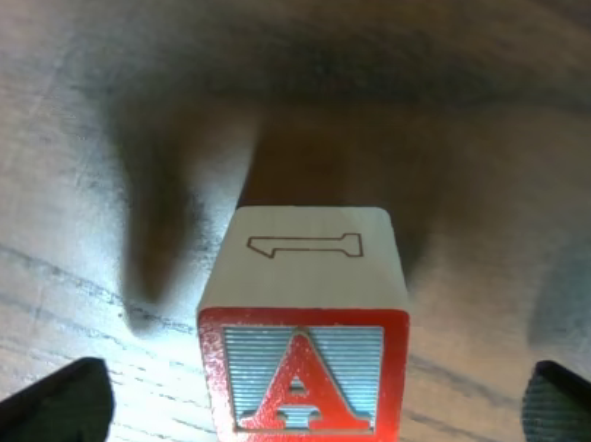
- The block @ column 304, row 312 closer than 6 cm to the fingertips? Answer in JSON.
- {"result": true}
